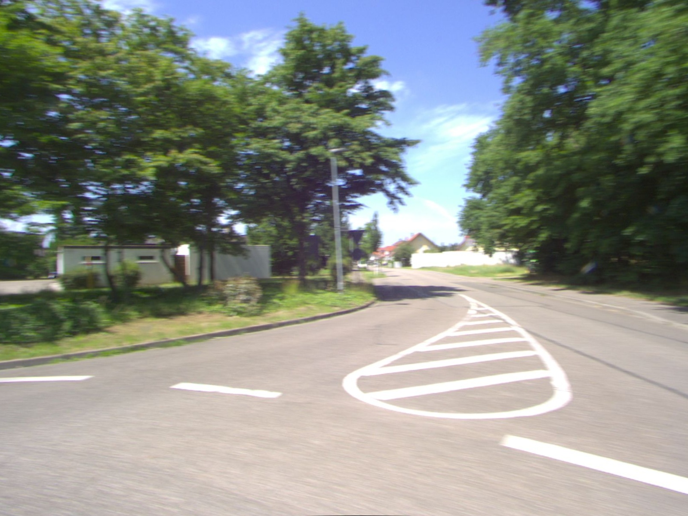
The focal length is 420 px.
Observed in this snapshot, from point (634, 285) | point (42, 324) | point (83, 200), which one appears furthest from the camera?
point (634, 285)

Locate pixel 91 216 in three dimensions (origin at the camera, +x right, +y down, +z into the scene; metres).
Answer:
(-8.18, -1.29, 13.99)

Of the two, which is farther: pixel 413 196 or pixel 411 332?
pixel 413 196

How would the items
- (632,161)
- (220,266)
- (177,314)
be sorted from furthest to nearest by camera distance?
(220,266) → (632,161) → (177,314)

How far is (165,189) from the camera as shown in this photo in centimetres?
1605

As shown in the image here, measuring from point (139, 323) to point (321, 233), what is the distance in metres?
54.7

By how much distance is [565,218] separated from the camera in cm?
1911

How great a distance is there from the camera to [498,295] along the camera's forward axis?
58.4ft

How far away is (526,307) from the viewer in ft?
43.7

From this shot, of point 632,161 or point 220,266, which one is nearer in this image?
point 632,161

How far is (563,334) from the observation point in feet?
27.4

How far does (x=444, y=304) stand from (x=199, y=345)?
906 centimetres

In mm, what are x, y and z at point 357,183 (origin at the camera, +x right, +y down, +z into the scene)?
(639, -3346, 19889)

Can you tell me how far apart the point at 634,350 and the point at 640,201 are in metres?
10.5

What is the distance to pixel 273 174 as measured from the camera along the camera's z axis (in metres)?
18.1

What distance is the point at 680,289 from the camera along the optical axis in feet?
48.3

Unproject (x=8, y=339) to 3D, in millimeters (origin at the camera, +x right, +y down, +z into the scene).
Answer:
(-6017, 1415, 7757)

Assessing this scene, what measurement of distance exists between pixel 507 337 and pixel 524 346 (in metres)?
0.80

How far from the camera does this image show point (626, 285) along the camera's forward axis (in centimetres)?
1716

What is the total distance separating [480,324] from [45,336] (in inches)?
352

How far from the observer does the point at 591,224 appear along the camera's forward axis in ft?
59.9

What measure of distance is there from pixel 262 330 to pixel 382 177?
8.08 m

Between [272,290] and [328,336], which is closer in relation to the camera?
[328,336]
